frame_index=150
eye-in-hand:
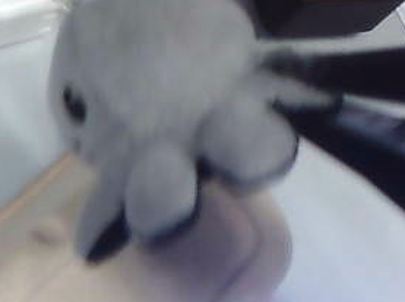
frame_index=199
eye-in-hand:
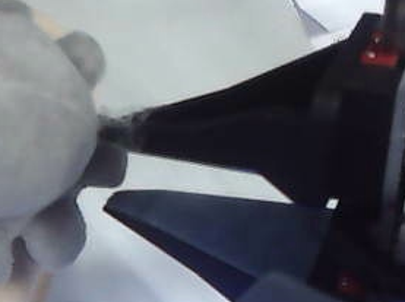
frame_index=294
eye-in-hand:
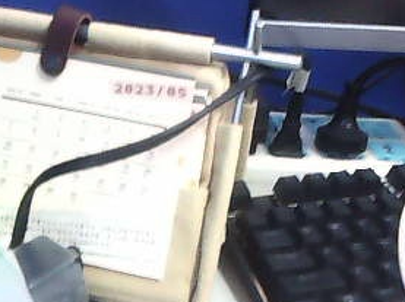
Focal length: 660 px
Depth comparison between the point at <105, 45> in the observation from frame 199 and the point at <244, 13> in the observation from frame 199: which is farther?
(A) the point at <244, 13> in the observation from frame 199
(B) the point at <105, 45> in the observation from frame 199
(A)
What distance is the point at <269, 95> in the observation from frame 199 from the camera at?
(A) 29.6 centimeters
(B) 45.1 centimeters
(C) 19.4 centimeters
(C)
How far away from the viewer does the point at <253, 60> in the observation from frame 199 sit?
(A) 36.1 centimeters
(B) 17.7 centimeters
(A)
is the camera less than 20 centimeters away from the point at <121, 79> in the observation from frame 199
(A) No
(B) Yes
(A)
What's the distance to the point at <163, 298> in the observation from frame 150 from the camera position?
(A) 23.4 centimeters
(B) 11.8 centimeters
(A)
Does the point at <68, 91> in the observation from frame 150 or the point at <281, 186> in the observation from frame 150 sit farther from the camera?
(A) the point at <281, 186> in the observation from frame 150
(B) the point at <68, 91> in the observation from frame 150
(A)
